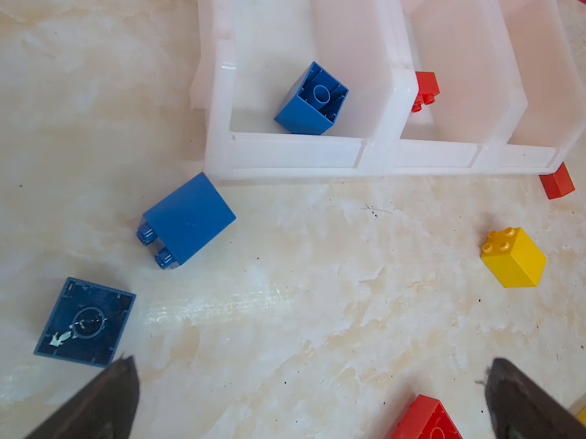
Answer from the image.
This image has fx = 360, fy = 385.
Query: Which is closer to the manipulator's fingertips, the blue plastic brick @ (84, 327) or the blue lego @ (313, 102)?
A) the blue plastic brick B) the blue lego
Result: A
